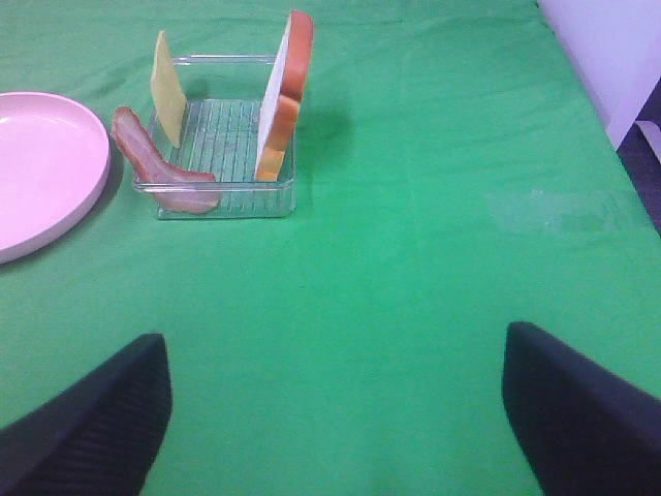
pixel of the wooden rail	Not visible.
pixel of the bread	x=284, y=93
